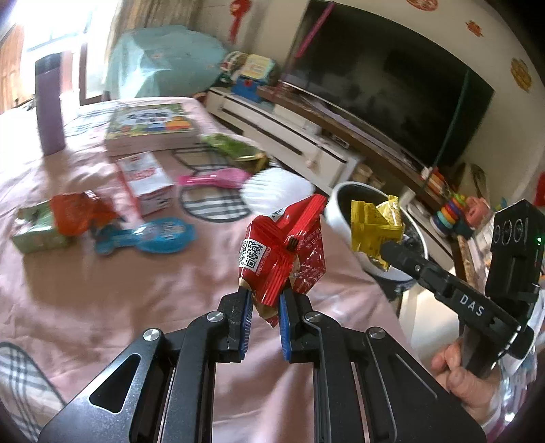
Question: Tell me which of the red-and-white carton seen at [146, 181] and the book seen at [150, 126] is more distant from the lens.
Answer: book

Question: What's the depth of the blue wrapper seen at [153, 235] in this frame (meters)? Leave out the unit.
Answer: 0.185

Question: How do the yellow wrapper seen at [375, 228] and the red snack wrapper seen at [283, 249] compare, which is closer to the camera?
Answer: red snack wrapper

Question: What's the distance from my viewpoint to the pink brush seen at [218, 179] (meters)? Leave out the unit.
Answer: 0.274

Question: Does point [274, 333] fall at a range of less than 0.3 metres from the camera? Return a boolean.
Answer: True

